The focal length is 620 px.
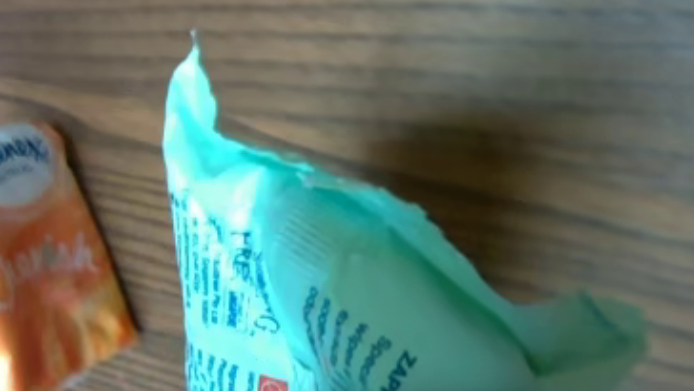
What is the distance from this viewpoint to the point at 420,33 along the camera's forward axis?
0.164 metres

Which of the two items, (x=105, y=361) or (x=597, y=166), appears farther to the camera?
(x=105, y=361)

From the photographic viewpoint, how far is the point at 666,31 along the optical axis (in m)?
0.143

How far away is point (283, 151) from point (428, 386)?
114 millimetres

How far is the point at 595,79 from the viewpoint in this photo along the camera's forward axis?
150 mm

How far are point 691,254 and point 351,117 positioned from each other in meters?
0.096

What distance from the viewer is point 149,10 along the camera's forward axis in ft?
0.624

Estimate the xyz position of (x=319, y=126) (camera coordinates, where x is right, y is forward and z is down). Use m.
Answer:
(-0.007, 0.177, -0.019)

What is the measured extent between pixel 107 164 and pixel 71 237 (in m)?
0.025

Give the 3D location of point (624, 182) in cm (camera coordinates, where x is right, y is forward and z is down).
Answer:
(7.0, 15.1, -0.3)

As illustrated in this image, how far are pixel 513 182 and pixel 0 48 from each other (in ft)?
0.550

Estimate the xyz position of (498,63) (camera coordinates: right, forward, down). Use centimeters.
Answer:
(3.9, 15.8, -3.4)

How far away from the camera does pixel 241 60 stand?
183mm

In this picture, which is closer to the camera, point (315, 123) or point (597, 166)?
point (597, 166)

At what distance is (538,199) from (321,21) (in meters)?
0.076

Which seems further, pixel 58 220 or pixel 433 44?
pixel 58 220

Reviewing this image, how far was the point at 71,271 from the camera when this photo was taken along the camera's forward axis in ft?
0.629

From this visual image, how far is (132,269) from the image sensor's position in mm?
207

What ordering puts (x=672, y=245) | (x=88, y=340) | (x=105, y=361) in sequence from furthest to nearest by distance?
(x=105, y=361), (x=88, y=340), (x=672, y=245)

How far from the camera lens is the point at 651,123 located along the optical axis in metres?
0.147

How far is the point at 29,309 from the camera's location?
0.575 feet

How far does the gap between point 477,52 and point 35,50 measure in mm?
140

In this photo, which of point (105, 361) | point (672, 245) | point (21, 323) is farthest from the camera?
point (105, 361)
